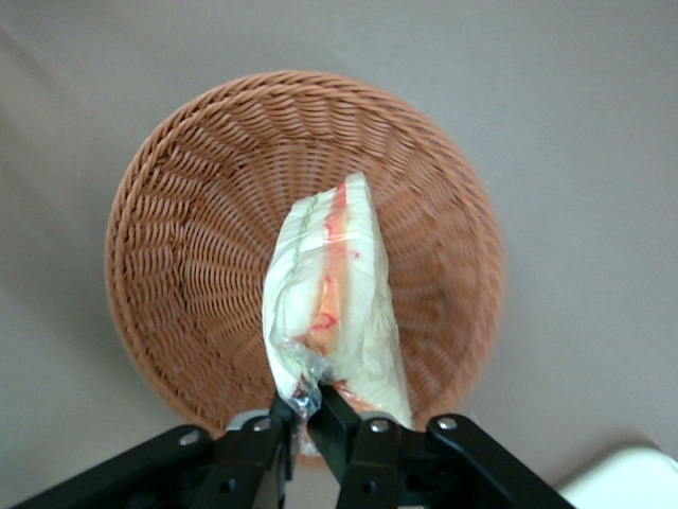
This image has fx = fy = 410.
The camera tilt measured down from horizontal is 77°.
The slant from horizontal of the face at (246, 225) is 3°.
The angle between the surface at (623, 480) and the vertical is 88°.
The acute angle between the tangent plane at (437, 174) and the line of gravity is 26°.
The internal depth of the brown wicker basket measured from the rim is 0.048 meters.
